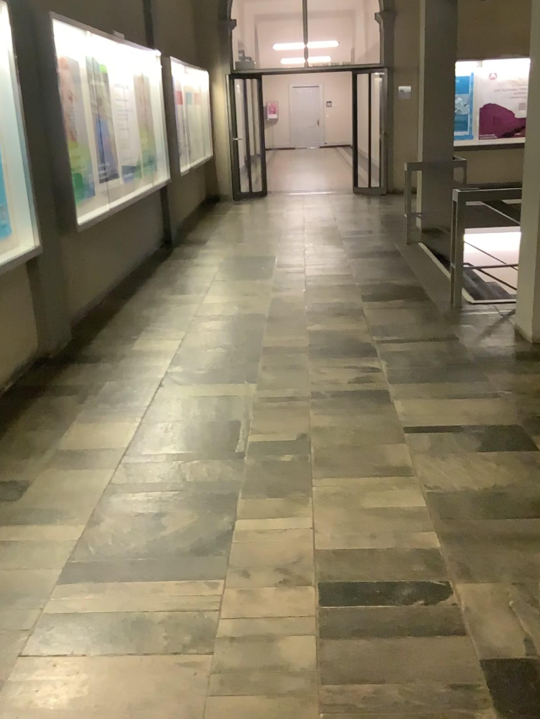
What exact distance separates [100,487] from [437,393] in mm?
1868

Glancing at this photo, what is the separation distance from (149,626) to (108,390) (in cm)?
215

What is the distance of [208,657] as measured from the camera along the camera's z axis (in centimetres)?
219

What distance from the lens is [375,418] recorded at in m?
3.77

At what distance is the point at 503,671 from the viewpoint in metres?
2.07

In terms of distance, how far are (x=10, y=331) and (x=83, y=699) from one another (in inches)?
108

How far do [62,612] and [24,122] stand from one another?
3.10m

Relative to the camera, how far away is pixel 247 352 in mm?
4808

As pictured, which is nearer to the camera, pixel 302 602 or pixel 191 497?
pixel 302 602

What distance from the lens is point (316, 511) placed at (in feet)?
9.65

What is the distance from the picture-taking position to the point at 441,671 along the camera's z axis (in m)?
2.08

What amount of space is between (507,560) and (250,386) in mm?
2011

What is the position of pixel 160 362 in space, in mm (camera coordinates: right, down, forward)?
(-695, 18, 4704)

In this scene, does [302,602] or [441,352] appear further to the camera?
[441,352]

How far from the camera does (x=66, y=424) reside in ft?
12.7

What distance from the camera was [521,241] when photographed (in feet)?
15.2

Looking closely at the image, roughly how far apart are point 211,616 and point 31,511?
40.8 inches

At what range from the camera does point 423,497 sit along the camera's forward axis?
9.82 ft

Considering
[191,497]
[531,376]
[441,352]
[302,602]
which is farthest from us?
[441,352]

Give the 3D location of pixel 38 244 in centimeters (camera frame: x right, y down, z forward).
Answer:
(-144, -72, 460)

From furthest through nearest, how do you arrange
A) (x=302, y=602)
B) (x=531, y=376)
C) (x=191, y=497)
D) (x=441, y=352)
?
1. (x=441, y=352)
2. (x=531, y=376)
3. (x=191, y=497)
4. (x=302, y=602)

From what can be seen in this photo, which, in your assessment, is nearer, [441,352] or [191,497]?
[191,497]

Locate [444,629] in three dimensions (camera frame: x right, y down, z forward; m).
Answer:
(0.52, 0.81, 2.24)
